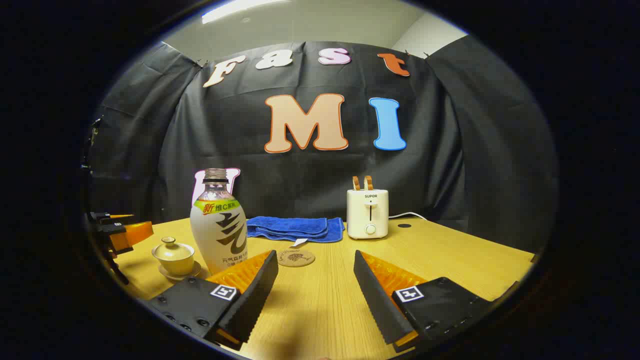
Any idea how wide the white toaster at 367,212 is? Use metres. 0.126
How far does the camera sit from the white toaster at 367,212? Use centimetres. 44.4
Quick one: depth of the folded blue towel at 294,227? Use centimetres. 57.5
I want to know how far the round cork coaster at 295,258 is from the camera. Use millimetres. 357
